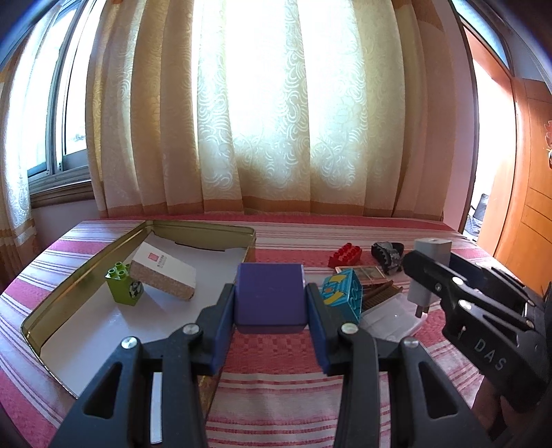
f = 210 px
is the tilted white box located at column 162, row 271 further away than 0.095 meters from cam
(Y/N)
Y
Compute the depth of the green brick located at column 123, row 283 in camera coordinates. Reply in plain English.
The green brick located at column 123, row 283 sits about 0.186 meters away.
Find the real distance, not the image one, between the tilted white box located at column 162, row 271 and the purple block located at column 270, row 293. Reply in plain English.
My estimate is 0.148 meters.
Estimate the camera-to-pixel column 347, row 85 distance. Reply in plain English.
I'd estimate 0.363 meters.
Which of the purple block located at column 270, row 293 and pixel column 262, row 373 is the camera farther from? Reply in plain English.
Pixel column 262, row 373, I'd say.
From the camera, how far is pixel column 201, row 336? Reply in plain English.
Estimated at 0.074 meters.
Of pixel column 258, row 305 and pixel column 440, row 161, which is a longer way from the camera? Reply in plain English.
That would be pixel column 440, row 161.
